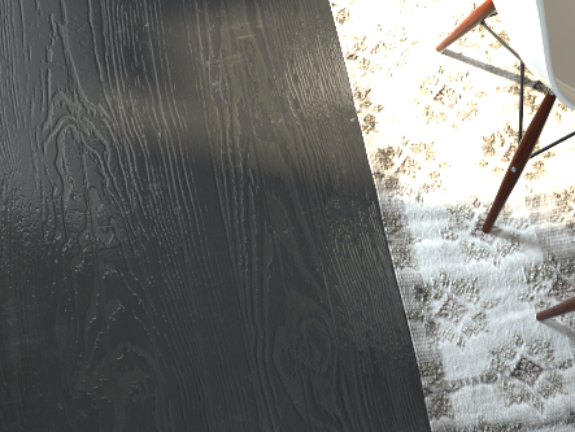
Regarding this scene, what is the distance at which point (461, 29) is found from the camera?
6.81 ft

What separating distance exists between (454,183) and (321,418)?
0.50m

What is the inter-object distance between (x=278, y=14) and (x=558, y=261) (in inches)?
28.4

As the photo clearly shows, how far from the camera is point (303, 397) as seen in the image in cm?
191

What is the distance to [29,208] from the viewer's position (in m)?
2.07

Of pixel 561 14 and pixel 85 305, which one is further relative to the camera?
pixel 85 305

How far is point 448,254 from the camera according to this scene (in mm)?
2012

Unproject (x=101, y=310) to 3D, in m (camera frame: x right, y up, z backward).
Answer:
(-0.31, -0.16, -1.98)

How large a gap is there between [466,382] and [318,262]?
1.08 feet

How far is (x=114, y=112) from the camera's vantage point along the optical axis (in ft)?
7.05

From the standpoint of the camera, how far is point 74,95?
7.10 ft

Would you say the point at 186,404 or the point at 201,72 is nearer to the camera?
the point at 186,404

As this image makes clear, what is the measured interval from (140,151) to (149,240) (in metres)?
0.18

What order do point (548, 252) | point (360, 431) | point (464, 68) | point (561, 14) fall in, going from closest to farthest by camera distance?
point (561, 14) < point (360, 431) < point (548, 252) < point (464, 68)

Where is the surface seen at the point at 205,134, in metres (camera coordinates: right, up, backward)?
(-0.15, 0.15, -2.13)

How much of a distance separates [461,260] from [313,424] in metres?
0.39

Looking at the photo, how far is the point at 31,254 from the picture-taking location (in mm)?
2029

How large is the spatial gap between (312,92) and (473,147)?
319 mm

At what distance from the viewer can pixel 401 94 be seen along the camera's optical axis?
2.16 meters

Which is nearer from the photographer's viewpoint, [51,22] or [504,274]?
[504,274]

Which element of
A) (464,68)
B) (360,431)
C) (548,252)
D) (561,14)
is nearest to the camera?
(561,14)

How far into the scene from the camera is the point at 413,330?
1.95 m

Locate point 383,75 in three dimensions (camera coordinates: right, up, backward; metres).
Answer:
(0.18, 0.27, -2.18)
